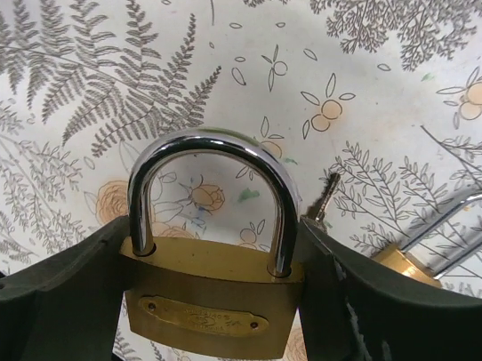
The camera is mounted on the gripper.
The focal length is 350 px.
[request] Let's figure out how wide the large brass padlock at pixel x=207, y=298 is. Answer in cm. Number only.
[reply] 5.4
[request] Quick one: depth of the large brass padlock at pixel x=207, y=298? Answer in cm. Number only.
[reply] 11.9
